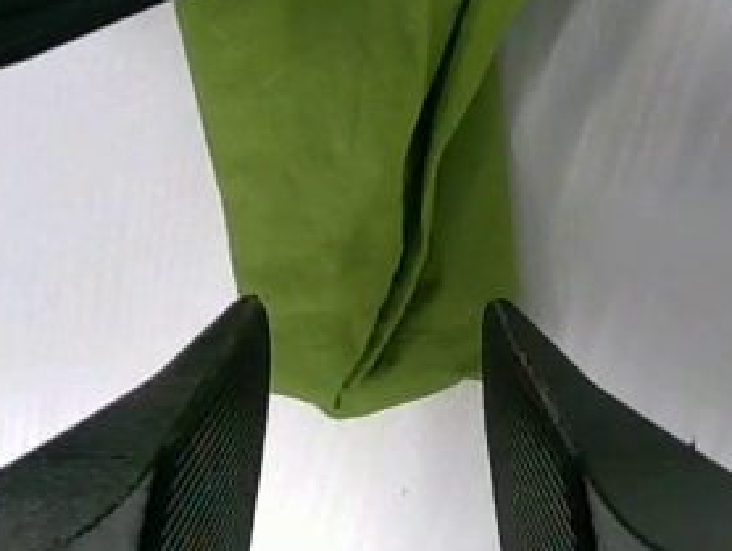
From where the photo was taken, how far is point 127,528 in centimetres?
7.4

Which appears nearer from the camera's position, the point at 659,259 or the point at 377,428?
the point at 659,259

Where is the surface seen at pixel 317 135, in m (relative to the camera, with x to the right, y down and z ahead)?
(-0.008, -0.025, 0.179)

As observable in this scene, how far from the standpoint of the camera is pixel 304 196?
0.600ft

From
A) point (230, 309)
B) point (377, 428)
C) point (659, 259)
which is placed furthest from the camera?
point (377, 428)

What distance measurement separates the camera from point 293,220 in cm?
18.5

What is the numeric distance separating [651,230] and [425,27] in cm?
4.9

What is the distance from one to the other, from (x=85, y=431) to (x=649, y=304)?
101 mm

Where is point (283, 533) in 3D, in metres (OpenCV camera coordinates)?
(-0.017, 0.053, 0.220)

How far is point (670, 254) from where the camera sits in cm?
16.4

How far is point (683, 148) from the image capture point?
158mm

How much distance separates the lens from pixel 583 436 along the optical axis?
3.75 inches

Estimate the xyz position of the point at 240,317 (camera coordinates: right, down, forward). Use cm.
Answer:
(-1.6, 0.5, 13.8)

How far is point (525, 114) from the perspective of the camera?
6.67 inches

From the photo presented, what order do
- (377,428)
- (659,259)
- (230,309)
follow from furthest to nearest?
(377,428) > (659,259) > (230,309)

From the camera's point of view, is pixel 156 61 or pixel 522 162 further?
pixel 156 61

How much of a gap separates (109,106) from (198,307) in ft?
0.149

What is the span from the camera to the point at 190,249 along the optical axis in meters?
0.212

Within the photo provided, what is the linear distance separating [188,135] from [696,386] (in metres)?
0.107

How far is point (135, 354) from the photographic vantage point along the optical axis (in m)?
0.227

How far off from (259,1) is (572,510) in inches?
4.77
